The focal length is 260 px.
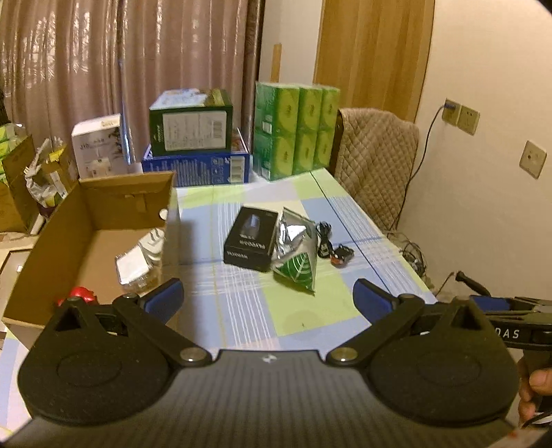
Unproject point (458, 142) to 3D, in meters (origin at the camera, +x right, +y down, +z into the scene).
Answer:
(0.698, -0.281, 0.728)

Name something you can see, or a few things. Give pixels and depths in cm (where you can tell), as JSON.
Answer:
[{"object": "black product box", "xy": [251, 239], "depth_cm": 44.8}, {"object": "black cable", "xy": [324, 232]}, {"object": "clear wrapped pack", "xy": [137, 263]}, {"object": "open cardboard box", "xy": [86, 237], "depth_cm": 43.1}, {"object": "small dark toy car", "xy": [342, 257], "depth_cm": 46.6}, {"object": "white box", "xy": [100, 146], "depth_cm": 52.5}]

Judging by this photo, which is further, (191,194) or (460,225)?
(460,225)

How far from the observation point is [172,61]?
1.252 meters

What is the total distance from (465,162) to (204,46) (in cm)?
145.1

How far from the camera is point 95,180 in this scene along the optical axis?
1.354ft

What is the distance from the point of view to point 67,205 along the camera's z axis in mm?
358

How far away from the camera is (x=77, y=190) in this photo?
1.300 ft

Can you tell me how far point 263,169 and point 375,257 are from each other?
1.277ft

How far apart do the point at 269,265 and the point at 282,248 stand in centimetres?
4.0

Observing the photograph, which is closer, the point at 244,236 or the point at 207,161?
the point at 244,236

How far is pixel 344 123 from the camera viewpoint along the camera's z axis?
786 millimetres

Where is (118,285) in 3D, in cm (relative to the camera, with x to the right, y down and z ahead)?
(-25.8, 11.5, 37.5)

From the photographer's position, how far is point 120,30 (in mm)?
997

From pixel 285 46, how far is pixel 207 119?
64.1cm

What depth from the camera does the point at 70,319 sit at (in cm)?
6.7

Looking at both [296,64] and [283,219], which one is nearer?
[283,219]

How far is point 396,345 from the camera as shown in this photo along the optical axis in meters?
0.059
